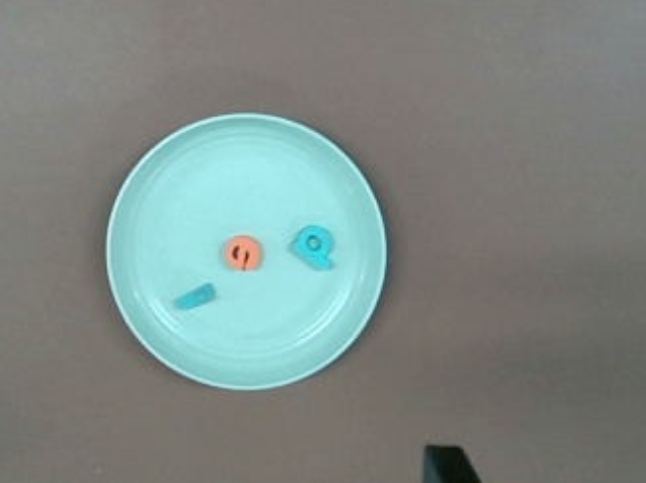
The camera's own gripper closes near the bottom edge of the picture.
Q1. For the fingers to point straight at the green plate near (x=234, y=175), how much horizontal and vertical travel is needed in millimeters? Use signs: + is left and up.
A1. (+0, +20)

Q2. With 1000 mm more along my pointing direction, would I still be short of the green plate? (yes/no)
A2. no

